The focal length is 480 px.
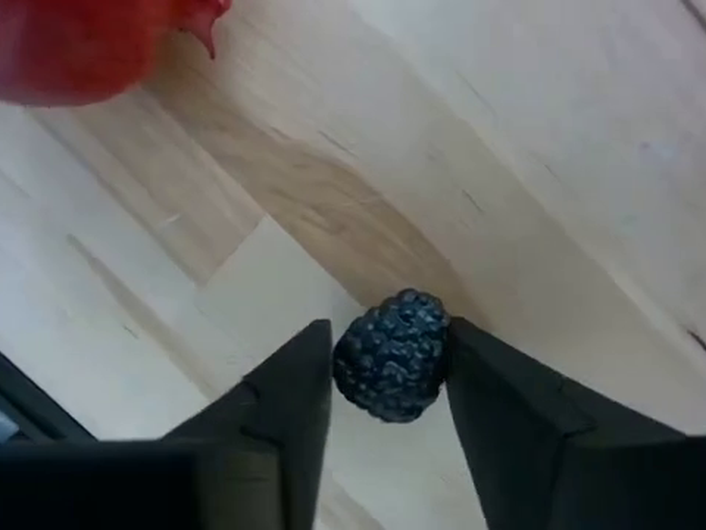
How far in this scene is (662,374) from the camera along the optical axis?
0.319ft

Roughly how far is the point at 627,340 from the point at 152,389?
0.383ft

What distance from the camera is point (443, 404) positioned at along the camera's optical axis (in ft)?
0.366

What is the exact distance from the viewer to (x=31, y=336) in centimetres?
13.3

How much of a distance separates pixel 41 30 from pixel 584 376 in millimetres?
113

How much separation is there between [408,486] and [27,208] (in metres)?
0.118

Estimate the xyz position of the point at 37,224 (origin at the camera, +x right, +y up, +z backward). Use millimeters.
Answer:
(-79, 10, -119)

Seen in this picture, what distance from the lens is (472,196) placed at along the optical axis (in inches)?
3.66

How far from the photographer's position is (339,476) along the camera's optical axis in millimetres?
126

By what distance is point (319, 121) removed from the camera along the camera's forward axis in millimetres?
94

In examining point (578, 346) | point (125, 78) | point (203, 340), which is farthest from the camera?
point (203, 340)

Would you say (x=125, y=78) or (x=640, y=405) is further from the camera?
(x=640, y=405)

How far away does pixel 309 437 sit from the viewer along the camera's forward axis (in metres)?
0.078

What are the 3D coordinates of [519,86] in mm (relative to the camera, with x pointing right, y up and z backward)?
(30, 32, -84)

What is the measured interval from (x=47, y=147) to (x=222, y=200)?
0.045 m

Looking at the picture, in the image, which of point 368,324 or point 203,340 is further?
point 203,340

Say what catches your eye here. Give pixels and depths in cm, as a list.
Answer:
- dark berry (391, 355): 9.6 cm
- red fruit (47, 41): 6.6 cm

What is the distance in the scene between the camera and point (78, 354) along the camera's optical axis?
0.132 m
